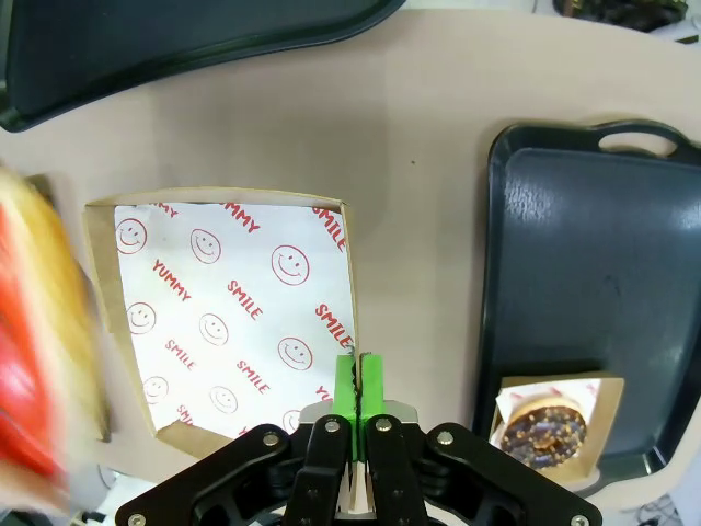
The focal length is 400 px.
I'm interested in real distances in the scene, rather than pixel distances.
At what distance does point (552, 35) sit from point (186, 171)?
354 mm

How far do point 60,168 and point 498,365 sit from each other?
53.3cm

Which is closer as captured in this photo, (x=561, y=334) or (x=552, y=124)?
(x=552, y=124)

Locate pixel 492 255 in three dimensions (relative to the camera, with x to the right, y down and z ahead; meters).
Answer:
(0.117, -0.012, 0.316)

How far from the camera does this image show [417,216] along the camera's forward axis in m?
0.332

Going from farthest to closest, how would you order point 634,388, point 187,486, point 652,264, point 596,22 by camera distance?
1. point 634,388
2. point 652,264
3. point 596,22
4. point 187,486

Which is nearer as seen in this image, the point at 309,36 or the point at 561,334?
the point at 309,36

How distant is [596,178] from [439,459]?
0.313 m

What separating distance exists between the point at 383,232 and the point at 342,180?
0.189 ft

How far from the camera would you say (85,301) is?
0.425 metres

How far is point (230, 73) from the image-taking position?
1.035ft

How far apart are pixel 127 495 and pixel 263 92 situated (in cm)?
80.5

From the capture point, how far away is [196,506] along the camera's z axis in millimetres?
60

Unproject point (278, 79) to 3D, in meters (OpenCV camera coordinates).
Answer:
(-0.062, -0.165, 0.312)

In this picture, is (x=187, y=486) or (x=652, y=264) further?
(x=652, y=264)

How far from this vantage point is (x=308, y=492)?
0.065 metres

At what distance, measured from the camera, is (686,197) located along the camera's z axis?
0.278 meters

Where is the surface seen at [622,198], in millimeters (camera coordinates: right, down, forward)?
(241, -64, 292)

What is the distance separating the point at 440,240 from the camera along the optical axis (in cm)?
33.5

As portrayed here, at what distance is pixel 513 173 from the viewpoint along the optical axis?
30.4 centimetres

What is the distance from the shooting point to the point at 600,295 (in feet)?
1.053

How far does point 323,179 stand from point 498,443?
303mm

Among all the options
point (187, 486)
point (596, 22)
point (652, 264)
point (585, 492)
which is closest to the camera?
point (187, 486)
